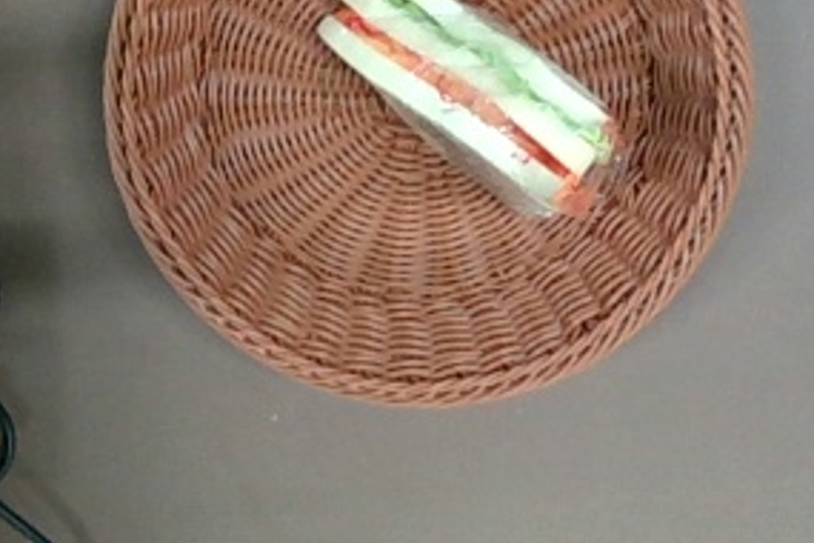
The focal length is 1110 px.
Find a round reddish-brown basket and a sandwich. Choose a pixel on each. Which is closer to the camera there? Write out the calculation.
Round reddish-brown basket: at (258, 144), depth ≈ 55.2 cm
Sandwich: at (472, 87), depth ≈ 45.7 cm
Depths: 45.7 < 55.2
Closer to the camera: sandwich
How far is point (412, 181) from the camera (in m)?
0.552
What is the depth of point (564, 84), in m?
0.442
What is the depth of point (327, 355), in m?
0.546
